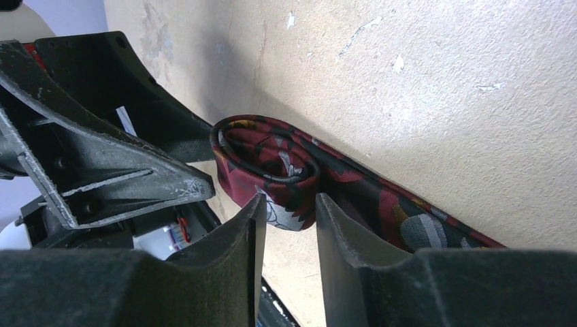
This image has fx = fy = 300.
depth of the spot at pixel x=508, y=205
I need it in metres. 0.108 metres
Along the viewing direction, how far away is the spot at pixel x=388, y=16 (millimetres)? 122 millimetres
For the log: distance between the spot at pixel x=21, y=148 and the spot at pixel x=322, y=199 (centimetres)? 14.9 centimetres
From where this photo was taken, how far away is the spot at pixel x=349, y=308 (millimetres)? 63 millimetres
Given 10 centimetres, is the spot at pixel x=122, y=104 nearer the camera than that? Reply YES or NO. NO
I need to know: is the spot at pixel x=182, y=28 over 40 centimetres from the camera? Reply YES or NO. NO
